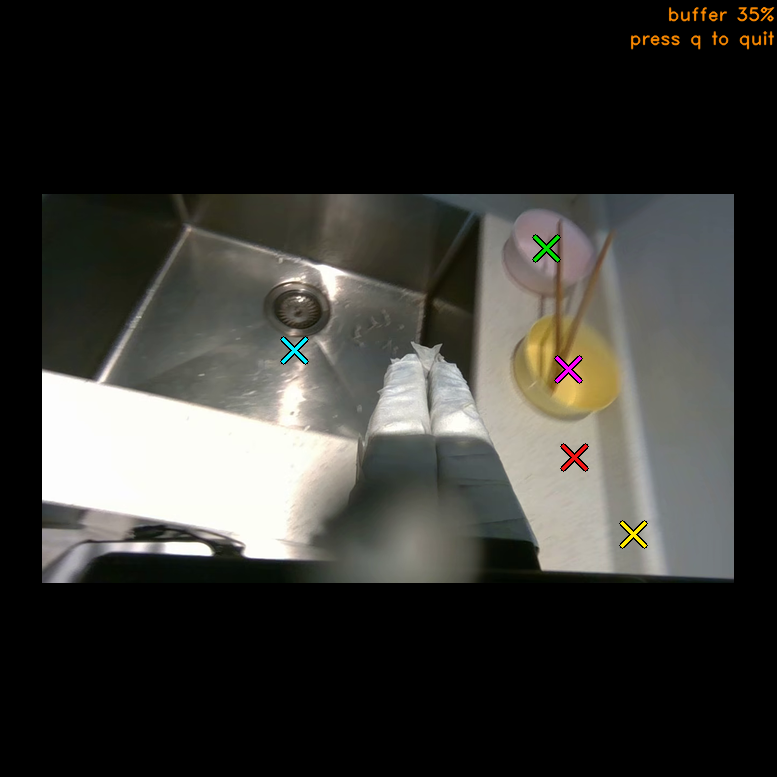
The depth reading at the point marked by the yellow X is 0.350 m.
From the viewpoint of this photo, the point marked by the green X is 0.487 m away.
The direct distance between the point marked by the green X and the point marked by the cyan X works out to 0.428 m.
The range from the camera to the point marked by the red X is 0.386 m.
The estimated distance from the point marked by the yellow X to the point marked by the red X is 0.090 m.
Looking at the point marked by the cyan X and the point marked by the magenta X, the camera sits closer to the point marked by the magenta X.
